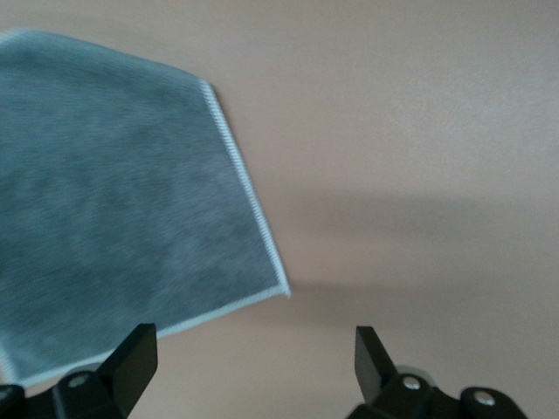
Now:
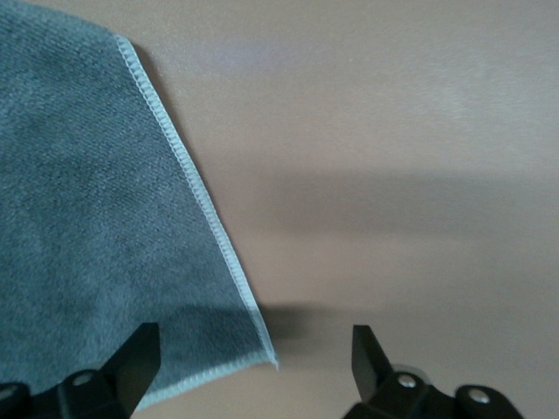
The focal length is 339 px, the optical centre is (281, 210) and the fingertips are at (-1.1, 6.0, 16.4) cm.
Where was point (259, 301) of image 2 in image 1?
[279, 252]
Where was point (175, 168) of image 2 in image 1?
[230, 161]
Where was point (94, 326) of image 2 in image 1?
[169, 264]
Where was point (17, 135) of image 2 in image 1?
[130, 138]
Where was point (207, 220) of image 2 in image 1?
[247, 195]
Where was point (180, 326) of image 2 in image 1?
[225, 267]
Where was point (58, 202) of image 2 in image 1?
[153, 181]
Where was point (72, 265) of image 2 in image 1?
[158, 223]
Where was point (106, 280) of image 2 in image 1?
[179, 233]
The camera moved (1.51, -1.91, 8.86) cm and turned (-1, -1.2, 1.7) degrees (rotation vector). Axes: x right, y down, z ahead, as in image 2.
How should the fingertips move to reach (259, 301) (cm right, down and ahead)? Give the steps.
Match in image 1: (279, 252)
Lens distortion: small
Without the rotation = (279, 252) rotated by (1, 1.2, -1.7) degrees = (287, 246)
Parallax in y = 246 − 301 = -55 px
Pixels from centre = 246 − 210 = 36 px
Depth = (focal length × move down − pixels from centre × move ahead) / parallax = (339 × (-1.91) − 36 × 8.86) / (-55) = (-647.49 − 318.96) / (-55) = -966.45 / (-55) = 17.6 cm
Right of the camera = (x − centre x) × depth / focal length = (259 − 281) × 17.6 / 339 = -1.1 cm
Down from the camera = (y − centre y) × depth / focal length = (301 − 210) × 17.6 / 339 = 4.7 cm
From the fingertips = (right, down, depth) − fingertips = (-1.1, 4.7, 17.6) − (-1.1, 6.0, 16.4) = (0.0, -1.3, 1.2) cm
Between the fingers? maybe
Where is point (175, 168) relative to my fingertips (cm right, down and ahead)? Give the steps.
Match in image 1: (230, 161)
Lens distortion: small
Without the rotation = (230, 161) rotated by (1, 1.2, -1.7) degrees = (236, 157)
Parallax in x = 236 − 175 = 61 px
Pixels from centre = 236 − 281 = -45 px
Depth = (focal length × move right − pixels from centre × move ahead) / parallax = (339 × 1.51 − (-45) × 8.86) / 61 = (511.89 − (-398.7)) / 61 = 910.59 / 61 = 14.9 cm
Right of the camera = (x − centre x) × depth / focal length = (175 − 281) × 14.9 / 339 = -4.7 cm
Down from the camera = (y − centre y) × depth / focal length = (168 − 210) × 14.9 / 339 = -1.8 cm
From the fingertips = (right, down, depth) − fingertips = (-4.7, -1.8, 14.9) − (-1.1, 6.0, 16.4) = (-3.6, -7.8, -1.5) cm
Between the fingers? no
